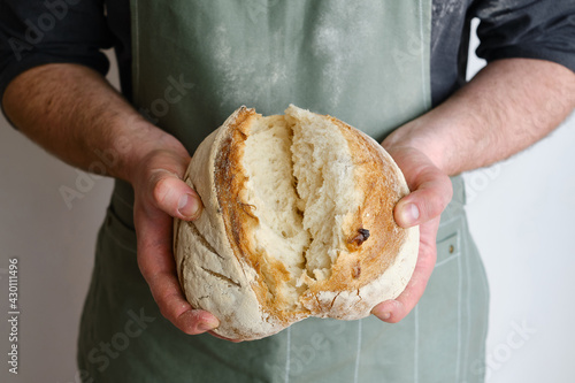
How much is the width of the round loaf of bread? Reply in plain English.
Around 21.5 cm across.
